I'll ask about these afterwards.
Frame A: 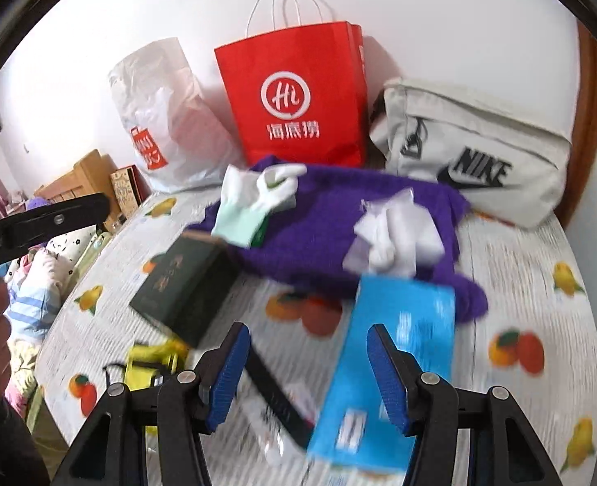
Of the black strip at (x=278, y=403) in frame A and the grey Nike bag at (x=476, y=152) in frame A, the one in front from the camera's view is the black strip.
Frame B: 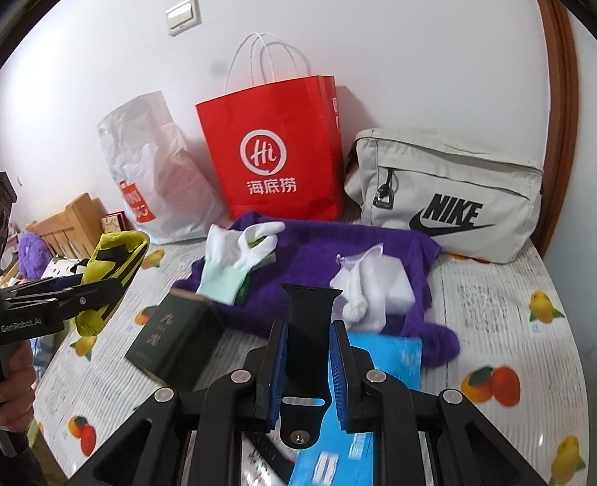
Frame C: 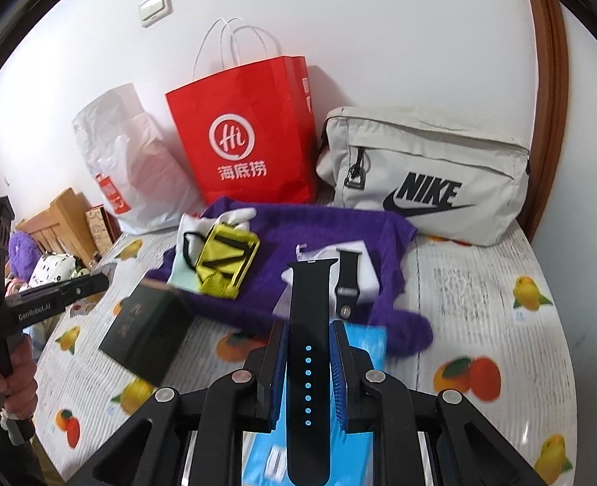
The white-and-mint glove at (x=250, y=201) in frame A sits 35 cm from the camera.
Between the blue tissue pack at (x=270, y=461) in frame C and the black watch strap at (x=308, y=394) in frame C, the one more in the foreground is the black watch strap.
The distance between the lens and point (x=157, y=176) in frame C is 43 cm.
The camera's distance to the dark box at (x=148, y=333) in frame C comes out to 23 cm.
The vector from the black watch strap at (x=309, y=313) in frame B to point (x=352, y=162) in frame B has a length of 39 cm.
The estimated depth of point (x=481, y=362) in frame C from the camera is 19 cm.
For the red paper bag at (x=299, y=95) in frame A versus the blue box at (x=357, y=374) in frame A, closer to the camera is the blue box.
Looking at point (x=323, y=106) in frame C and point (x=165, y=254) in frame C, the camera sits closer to point (x=165, y=254) in frame C.
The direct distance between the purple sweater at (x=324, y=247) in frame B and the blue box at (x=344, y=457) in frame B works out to 32 cm.
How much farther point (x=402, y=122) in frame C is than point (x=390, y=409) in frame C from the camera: 25 cm.
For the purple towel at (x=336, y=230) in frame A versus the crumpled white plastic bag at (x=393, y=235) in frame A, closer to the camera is the crumpled white plastic bag.
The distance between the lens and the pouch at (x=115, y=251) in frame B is 18 cm.
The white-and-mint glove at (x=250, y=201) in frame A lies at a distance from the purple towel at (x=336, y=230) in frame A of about 13 cm.
